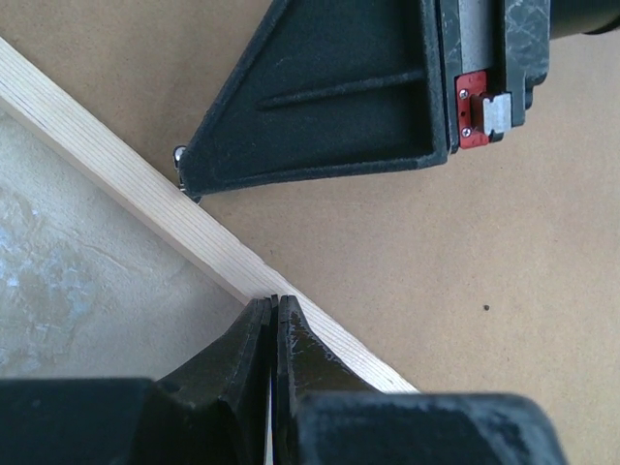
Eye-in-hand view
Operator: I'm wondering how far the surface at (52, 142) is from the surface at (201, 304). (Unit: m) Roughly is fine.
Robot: ~0.08 metres
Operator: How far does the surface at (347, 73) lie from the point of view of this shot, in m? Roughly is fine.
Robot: It's 0.11 metres away.
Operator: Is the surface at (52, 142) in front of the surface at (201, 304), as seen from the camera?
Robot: yes
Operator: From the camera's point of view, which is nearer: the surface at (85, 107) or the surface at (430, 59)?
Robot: Pretty sure it's the surface at (430, 59).
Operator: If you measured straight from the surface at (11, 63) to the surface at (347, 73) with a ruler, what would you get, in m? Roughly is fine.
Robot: About 0.11 metres apart.
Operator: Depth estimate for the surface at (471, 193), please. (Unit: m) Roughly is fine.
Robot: Depth: 0.21 metres.
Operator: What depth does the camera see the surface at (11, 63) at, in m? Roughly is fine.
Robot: The depth is 0.13 metres.
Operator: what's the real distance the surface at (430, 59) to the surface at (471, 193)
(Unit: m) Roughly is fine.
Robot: About 0.12 metres.
